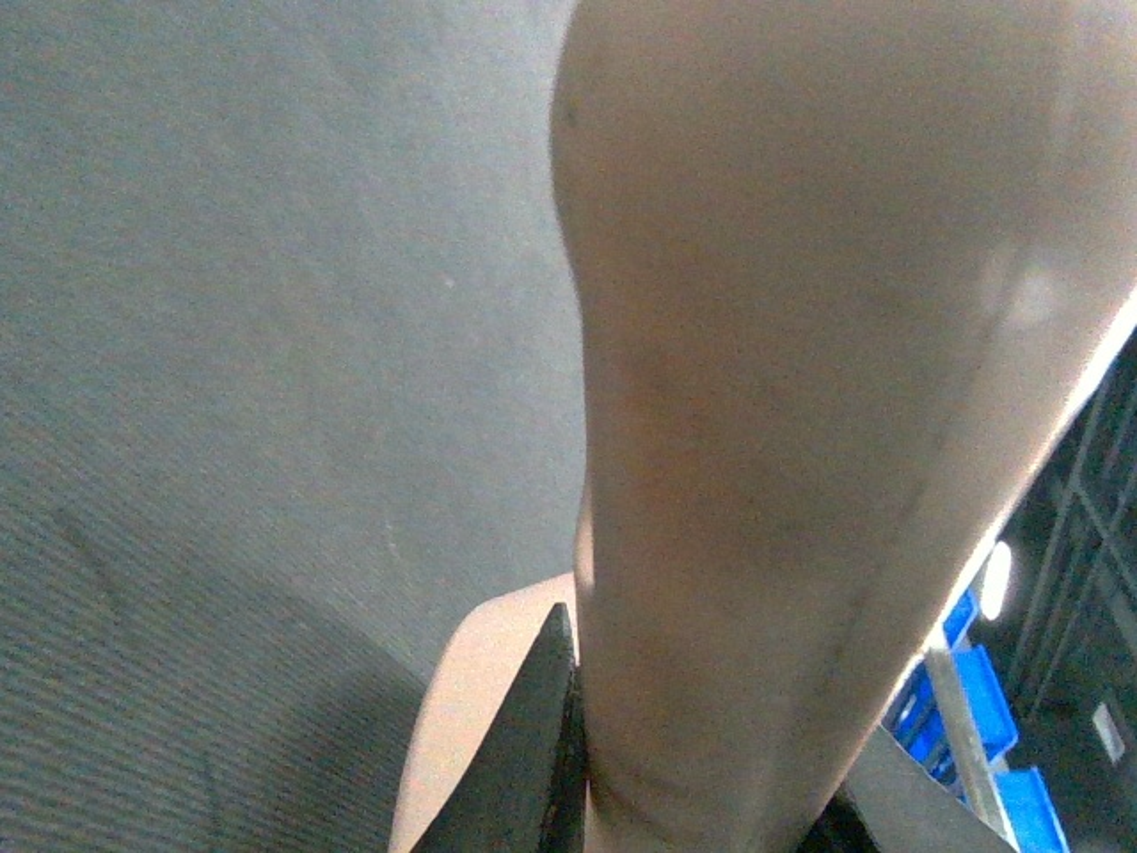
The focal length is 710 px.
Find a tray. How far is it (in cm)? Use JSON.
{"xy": [800, 354], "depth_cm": 4.4}
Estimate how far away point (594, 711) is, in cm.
7.1
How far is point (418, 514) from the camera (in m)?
0.26
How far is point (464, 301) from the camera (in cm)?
34.5
